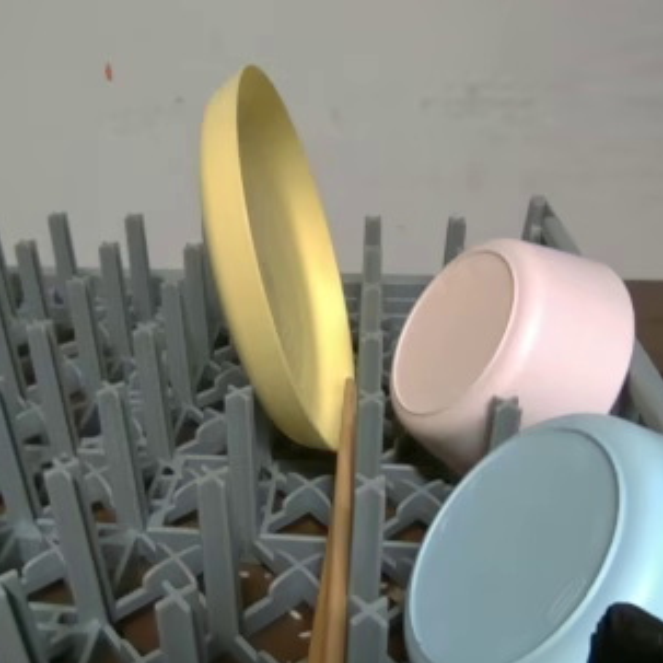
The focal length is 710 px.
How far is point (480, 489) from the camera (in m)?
0.234
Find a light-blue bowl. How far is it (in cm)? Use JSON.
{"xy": [596, 517], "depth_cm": 18.3}
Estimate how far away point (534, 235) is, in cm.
43.4
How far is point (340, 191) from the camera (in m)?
0.583
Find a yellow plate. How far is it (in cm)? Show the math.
Position in the image: (276, 346)
Opposite edges: (229, 82), (320, 447)
Apparent span = √((320 − 229)² + (447 − 82)²) = 376 px
True span ≈ 15.6 cm
Distance = focal length × true span ÷ apparent span = 710 × 15.6 ÷ 376 = 29.5 cm
